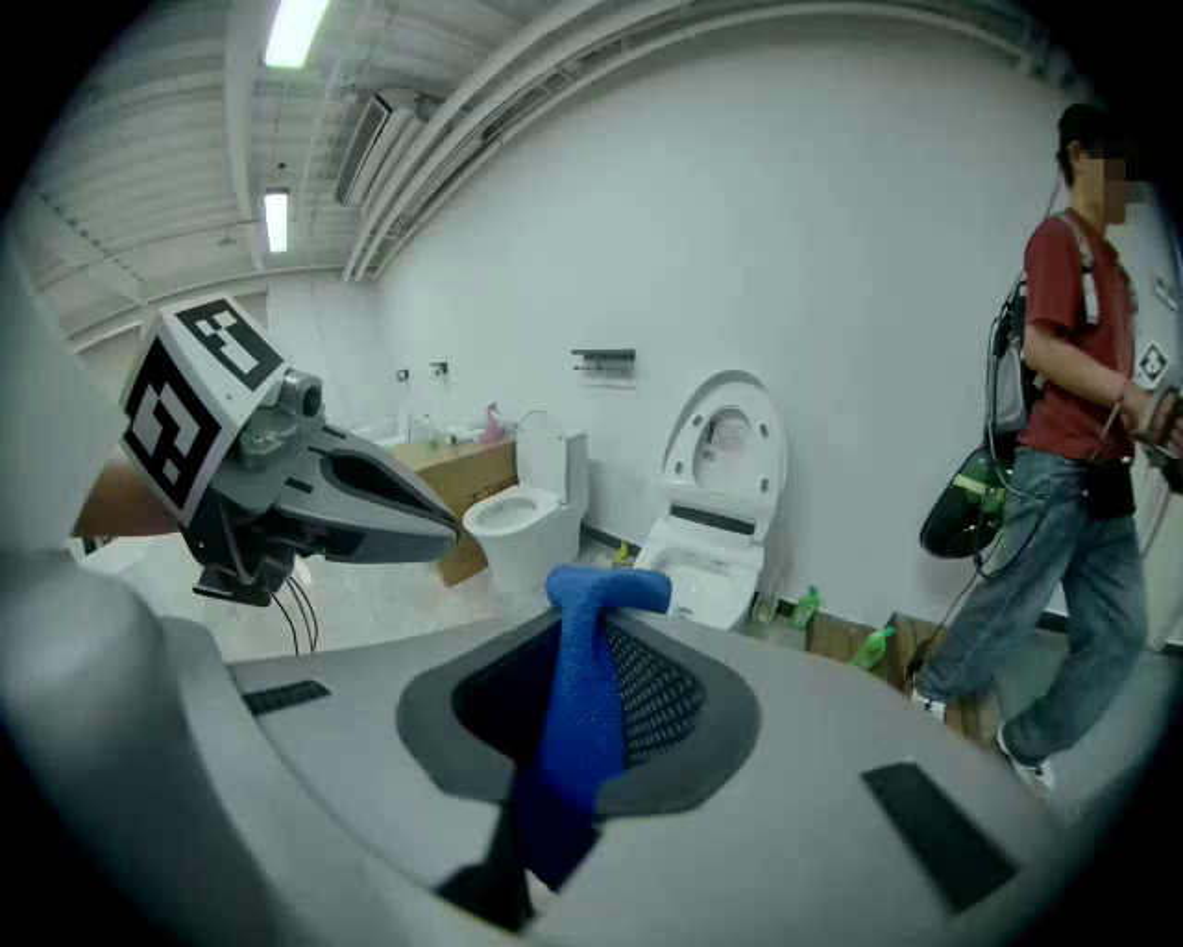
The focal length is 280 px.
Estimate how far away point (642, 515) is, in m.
1.430
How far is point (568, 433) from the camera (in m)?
1.258
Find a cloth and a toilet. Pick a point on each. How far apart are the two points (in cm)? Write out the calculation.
Cloth: pixel (588, 685), depth ≈ 8.7 cm
Toilet: pixel (718, 500), depth ≈ 93.1 cm
Gap across the image ≈ 45.3 cm
Depth gap = 93.1 − 8.7 = 84.4 cm
Straight-line distance = √(gap across the image² + depth gap²) = √(45.3² + 84.4²) = 95.8 cm
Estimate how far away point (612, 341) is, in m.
1.242
